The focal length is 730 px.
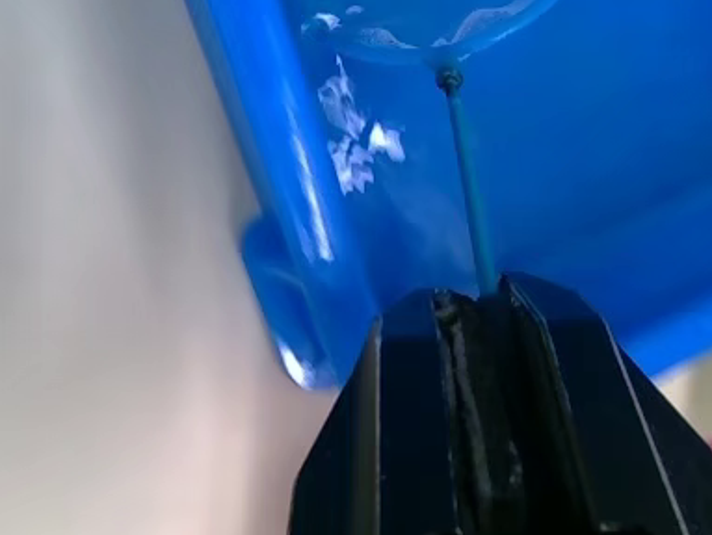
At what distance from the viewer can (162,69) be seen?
170mm

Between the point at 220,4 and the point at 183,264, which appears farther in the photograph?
the point at 183,264

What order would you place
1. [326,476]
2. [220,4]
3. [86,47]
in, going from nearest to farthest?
[326,476] → [220,4] → [86,47]

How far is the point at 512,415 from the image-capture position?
0.220 feet

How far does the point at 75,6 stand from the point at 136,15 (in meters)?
0.013

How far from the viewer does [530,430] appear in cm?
6.5

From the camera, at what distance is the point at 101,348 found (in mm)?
171

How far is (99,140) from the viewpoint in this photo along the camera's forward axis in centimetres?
16.8

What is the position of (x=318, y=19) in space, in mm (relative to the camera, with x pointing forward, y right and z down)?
(164, -8, -55)

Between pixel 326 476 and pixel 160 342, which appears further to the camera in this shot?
pixel 160 342

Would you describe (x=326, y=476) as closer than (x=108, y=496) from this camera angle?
Yes

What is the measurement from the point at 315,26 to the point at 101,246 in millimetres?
69

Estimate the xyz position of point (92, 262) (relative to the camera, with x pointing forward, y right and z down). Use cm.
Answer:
(16.9, -5.9, -0.1)

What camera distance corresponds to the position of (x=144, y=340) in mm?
174

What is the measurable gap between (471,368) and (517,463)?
0.038 feet

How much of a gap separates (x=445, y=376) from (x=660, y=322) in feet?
0.290

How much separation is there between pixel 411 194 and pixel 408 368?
120mm

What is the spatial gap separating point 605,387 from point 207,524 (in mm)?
141

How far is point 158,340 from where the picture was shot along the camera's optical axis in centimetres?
17.5

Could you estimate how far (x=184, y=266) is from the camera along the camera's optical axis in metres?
0.175

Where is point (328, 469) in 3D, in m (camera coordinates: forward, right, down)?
(0.062, -0.002, 0.017)

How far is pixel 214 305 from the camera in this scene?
0.178 m

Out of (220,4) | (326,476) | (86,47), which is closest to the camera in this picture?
(326,476)
